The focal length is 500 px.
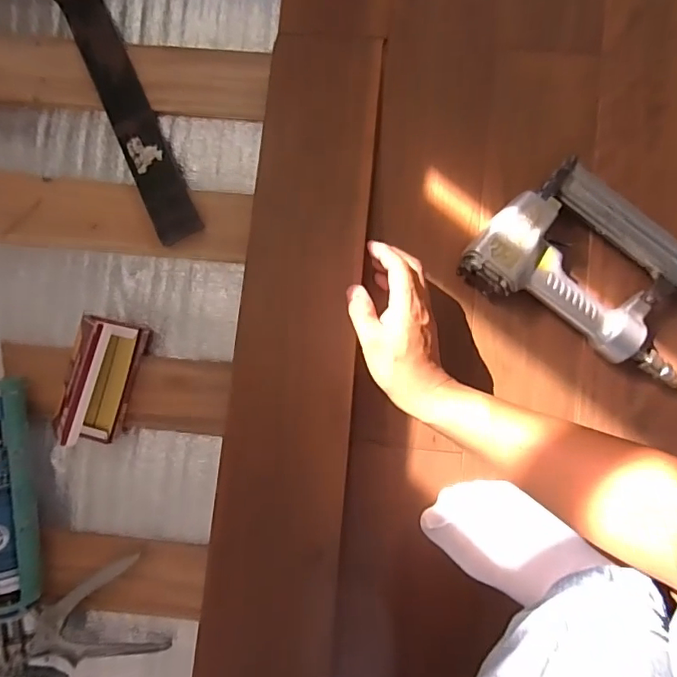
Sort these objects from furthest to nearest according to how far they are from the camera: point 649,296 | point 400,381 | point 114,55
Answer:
point 114,55
point 649,296
point 400,381

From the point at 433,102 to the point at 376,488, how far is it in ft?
1.411

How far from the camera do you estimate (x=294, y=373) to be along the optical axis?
518 millimetres

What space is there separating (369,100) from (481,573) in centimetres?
50.6

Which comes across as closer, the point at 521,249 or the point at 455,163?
the point at 521,249

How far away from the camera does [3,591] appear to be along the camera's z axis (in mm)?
540

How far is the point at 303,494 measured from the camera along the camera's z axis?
1.700 feet

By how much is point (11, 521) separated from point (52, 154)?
0.408 m

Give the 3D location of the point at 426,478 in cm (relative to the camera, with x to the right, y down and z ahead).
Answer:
(9.5, 14.8, 54.3)

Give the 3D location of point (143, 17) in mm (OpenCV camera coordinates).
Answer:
(-231, -382, 572)

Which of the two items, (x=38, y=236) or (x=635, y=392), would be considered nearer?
(x=635, y=392)

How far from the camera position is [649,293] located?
0.497 metres

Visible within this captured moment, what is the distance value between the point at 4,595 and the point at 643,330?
69.9cm

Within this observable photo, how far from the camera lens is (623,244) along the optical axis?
50.3cm

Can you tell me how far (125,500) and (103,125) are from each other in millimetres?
434

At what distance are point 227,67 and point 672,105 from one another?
0.505 meters

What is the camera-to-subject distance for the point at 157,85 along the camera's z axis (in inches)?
22.24

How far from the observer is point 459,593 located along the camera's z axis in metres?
0.518

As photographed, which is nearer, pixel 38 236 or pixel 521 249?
pixel 521 249

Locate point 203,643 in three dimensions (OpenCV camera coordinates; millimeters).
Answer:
(-123, 277, 485)

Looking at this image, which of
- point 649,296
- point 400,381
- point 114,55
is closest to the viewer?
point 400,381

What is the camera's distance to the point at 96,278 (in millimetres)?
580

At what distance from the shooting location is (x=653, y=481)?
347 millimetres
